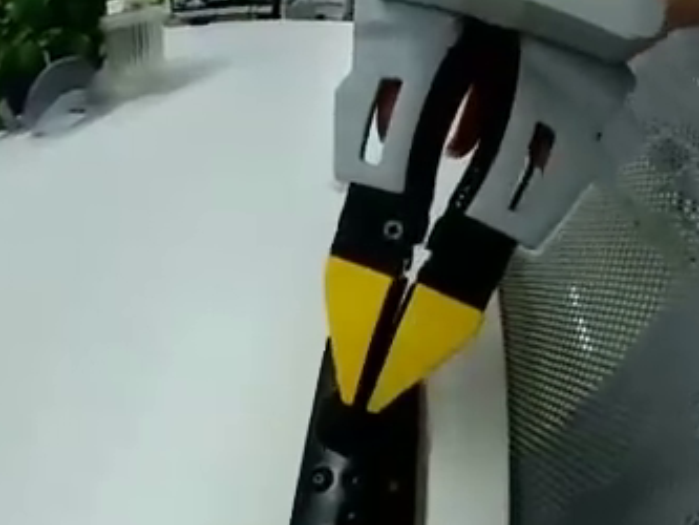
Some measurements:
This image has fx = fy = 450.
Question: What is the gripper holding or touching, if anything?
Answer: A long black object, possibly a remote

Question: From this vantage point, how far off is the white table at pixel column 74, row 360?
Answer: about 16.9 centimetres

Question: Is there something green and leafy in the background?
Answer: Yes, at the top left.

Question: Report the depth value at the long black remote at pixel column 357, row 486.
Answer: about 11.9 centimetres

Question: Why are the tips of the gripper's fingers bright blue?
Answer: The fingertips aren't blue; they are yellow.

Question: Give the depth of pixel column 397, row 11 relative to the camera.
Answer: about 10.0 centimetres

